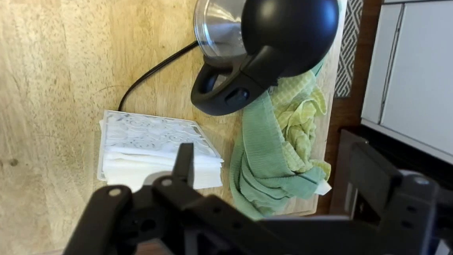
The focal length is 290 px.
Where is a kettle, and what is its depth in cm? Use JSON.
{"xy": [266, 13], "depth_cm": 29.0}
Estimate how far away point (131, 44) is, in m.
0.456
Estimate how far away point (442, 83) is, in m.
1.258
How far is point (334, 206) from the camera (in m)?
1.823
